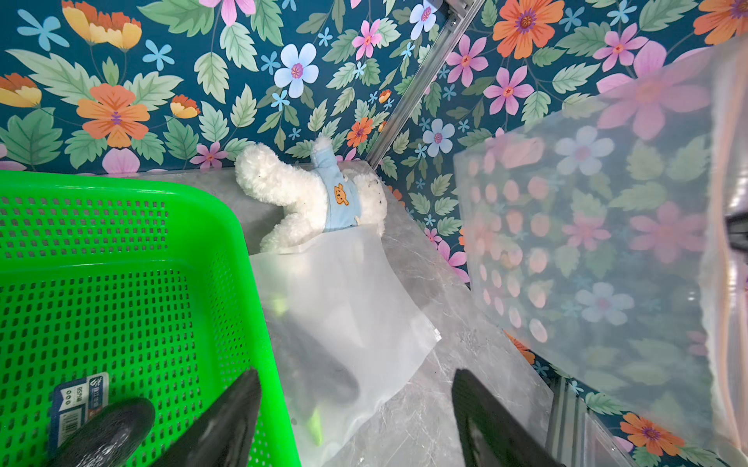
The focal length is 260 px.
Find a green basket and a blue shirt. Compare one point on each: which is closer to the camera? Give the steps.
Green basket: at (128, 290), depth ≈ 29.7 cm
Blue shirt: at (344, 206), depth ≈ 46.4 cm
Compare the depths: 29.7 < 46.4
Answer: green basket
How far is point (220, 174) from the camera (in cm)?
47.2
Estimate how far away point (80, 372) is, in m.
0.24
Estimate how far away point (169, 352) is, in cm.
28.3
